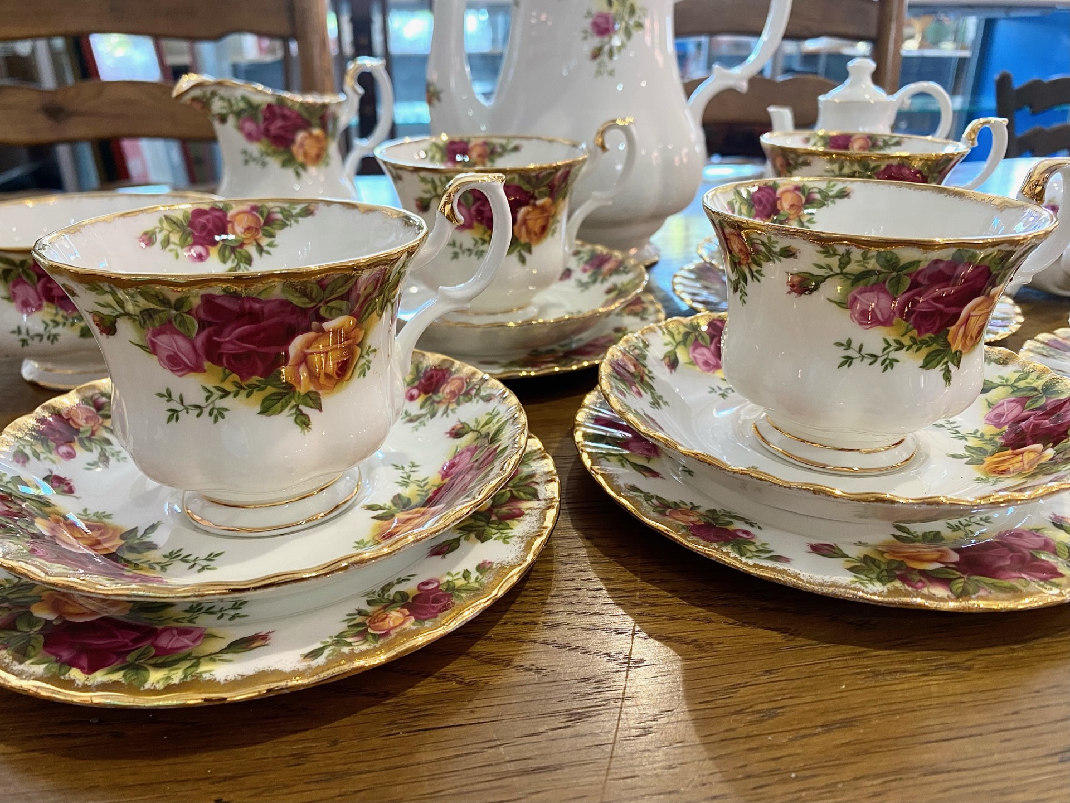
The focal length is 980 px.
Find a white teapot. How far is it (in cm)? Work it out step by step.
Pixel: (866, 104)
Edges: (769, 110), (949, 97)
Size in pixels = √((949 − 769)² + (110 − 97)²) = 180 px
Actual size ≈ 8.8 cm
Distance = focal length × actual size ÷ size in pixels = 980 × 8.8 ÷ 180 = 47.9 cm
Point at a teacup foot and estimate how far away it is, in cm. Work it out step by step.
Pixel: (274, 511)
Edges: (193, 522), (355, 498)
Size in pixels = √((355 − 193)² + (522 − 498)²) = 164 px
Actual size ≈ 4.4 cm
Distance = focal length × actual size ÷ size in pixels = 980 × 4.4 ÷ 164 = 26.3 cm
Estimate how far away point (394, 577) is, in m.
0.246
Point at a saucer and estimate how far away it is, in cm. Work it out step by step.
Pixel: (714, 293)
Edges: (672, 280), (1022, 321)
Size in pixels = √((1022 − 672)² + (321 − 280)²) = 352 px
Actual size ≈ 14.6 cm
Distance = focal length × actual size ÷ size in pixels = 980 × 14.6 ÷ 352 = 40.6 cm
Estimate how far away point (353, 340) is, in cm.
25.4
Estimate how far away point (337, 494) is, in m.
0.272
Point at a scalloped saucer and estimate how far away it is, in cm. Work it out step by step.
Pixel: (545, 314)
Edges: (421, 344), (645, 275)
Size in pixels = √((645 − 421)² + (344 − 275)²) = 234 px
Actual size ≈ 9.0 cm
Distance = focal length × actual size ÷ size in pixels = 980 × 9.0 ÷ 234 = 37.7 cm
